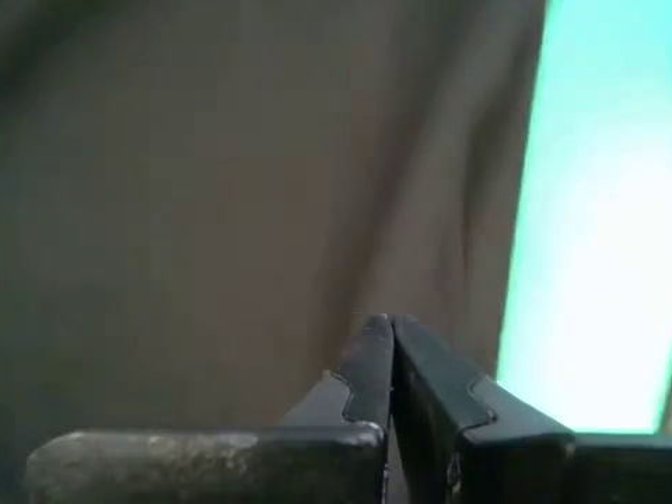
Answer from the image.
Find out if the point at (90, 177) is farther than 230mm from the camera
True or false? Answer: False
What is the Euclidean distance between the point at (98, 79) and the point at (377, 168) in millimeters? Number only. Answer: 112
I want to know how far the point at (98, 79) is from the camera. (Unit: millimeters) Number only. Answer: 169
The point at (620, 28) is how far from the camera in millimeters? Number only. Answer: 209
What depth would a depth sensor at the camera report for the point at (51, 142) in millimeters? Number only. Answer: 168
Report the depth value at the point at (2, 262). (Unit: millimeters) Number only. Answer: 163
